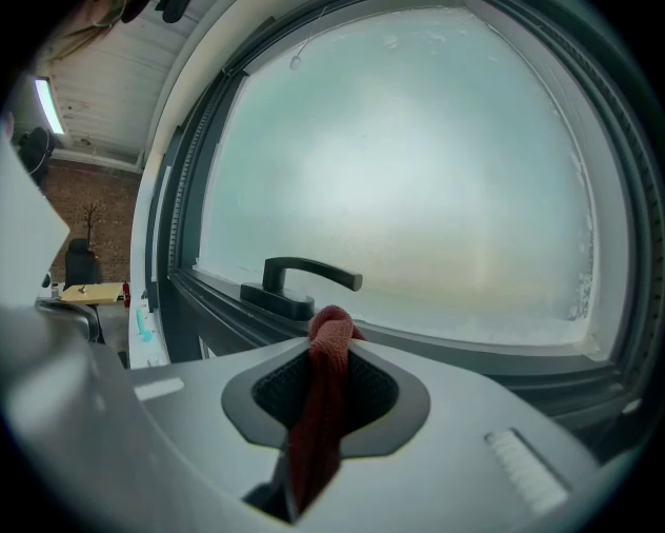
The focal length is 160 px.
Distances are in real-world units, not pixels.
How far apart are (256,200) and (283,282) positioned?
0.550ft

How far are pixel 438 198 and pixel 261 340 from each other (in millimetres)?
219

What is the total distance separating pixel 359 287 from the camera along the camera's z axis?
0.123m

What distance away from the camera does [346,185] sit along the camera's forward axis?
17.3 cm

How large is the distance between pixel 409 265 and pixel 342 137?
182 mm

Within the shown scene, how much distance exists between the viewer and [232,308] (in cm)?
18.1

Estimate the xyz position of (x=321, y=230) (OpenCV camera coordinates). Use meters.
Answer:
(-0.013, -0.044, 0.189)

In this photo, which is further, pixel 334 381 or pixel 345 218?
pixel 345 218

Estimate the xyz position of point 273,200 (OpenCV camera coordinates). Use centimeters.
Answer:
(-9.3, -10.3, 22.9)

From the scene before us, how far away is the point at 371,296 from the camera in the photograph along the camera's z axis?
162 mm

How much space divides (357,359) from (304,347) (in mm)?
31

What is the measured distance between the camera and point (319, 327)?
3.95 inches

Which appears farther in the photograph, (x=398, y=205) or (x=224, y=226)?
(x=224, y=226)

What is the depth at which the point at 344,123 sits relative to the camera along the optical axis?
0.171 metres

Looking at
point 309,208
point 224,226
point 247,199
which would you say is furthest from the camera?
point 224,226

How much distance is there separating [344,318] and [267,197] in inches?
9.01

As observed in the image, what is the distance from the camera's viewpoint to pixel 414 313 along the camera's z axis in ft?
0.469

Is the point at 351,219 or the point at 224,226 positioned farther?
the point at 224,226

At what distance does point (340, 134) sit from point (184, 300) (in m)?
0.427

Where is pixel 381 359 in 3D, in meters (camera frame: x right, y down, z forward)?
(0.025, 0.048, 0.073)

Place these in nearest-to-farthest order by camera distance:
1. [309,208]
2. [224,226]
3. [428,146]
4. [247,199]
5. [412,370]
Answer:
[412,370] → [428,146] → [309,208] → [247,199] → [224,226]

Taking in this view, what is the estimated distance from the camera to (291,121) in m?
0.216

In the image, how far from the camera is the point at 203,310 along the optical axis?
0.183 m
